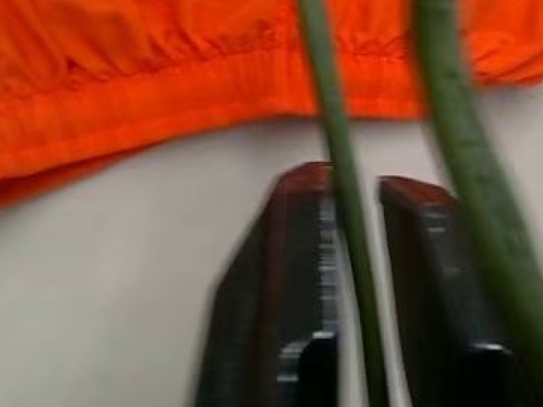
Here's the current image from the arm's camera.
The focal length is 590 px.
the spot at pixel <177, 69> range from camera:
7.5 in
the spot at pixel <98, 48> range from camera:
7.2 in
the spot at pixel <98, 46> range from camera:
7.2 in
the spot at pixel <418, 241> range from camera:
2.8 in
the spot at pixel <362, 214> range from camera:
3.3 in
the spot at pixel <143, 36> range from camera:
7.2 in
